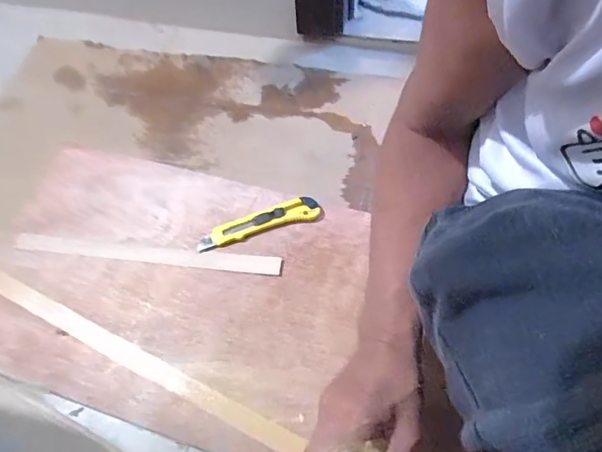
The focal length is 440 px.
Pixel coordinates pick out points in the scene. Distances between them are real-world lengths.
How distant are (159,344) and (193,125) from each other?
1.219ft

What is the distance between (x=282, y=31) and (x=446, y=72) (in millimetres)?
838

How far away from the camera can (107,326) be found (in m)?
0.517

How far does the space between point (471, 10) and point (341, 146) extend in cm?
40.9

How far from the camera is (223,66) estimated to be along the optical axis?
0.778 meters

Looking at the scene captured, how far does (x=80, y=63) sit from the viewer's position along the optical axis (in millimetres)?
775

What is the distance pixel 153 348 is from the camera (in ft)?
1.643

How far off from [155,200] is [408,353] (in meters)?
0.405

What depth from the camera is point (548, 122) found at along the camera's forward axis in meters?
0.252

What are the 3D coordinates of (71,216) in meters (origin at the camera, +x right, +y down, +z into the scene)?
(-0.312, -0.013, 0.598)

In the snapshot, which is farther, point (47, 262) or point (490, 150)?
point (47, 262)

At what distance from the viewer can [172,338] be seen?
1.641 feet

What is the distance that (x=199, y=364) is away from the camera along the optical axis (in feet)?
1.595

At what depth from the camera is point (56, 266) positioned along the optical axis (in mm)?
560

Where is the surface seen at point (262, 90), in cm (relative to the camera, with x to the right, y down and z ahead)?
(-6.5, -22.9, 74.1)

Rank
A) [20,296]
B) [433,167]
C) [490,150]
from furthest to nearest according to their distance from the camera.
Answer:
[20,296] > [433,167] > [490,150]

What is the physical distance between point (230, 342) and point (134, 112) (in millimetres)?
431

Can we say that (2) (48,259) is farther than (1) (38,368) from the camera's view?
Yes

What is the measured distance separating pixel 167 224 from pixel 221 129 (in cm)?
20.2

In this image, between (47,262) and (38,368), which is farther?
(47,262)

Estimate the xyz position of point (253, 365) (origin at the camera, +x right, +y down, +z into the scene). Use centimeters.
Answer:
(-5.3, 15.4, 48.8)

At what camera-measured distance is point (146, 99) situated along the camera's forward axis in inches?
28.69

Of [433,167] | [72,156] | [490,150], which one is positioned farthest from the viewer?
[72,156]
